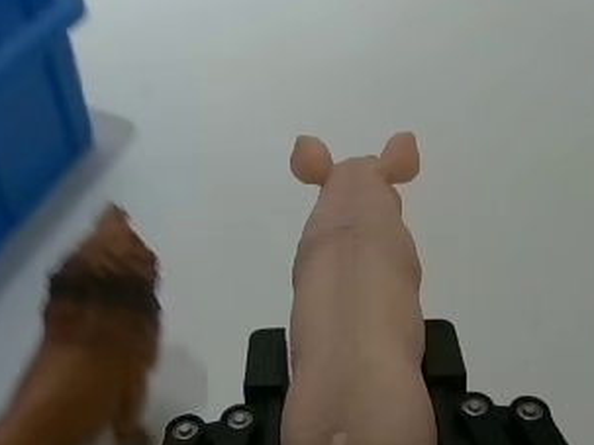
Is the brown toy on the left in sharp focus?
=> No, it's blurry.
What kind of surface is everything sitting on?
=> A plain, smooth, whitish-grey surface.
Less than 390 mm from the camera: is that where the pink pig doll @ (353, 273) is? Return a boolean.
=> true
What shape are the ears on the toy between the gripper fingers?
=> They're small and rounded, sticking out on either side of the head.
Distance of the spot @ (69, 410) from the lens? Answer in a sentence.
=> The camera sees the spot @ (69, 410) at a depth of 206 mm.
